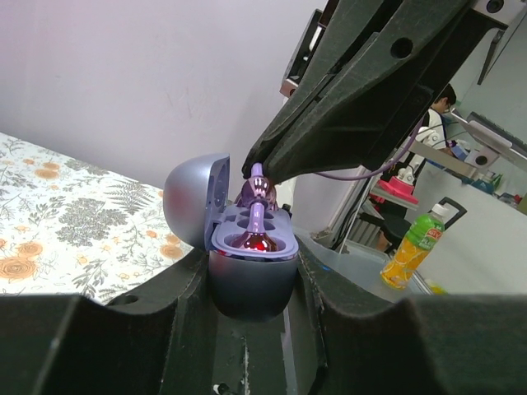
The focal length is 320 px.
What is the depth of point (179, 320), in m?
0.071
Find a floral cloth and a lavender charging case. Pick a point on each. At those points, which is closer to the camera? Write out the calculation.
Floral cloth: at (85, 230), depth ≈ 51.6 cm
Lavender charging case: at (251, 283), depth ≈ 8.8 cm
Comparison: 8.8 < 51.6
Answer: lavender charging case
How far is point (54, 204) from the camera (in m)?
0.545
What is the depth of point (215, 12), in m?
0.662
